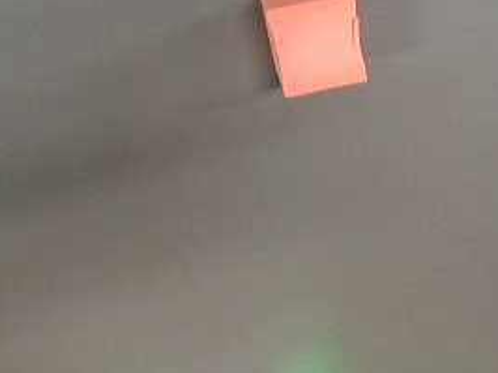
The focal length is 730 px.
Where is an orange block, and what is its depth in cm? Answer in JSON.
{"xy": [311, 34], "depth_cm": 48.0}
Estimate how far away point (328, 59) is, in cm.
48.9
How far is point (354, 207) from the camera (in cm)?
62.2
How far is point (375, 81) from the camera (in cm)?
56.7
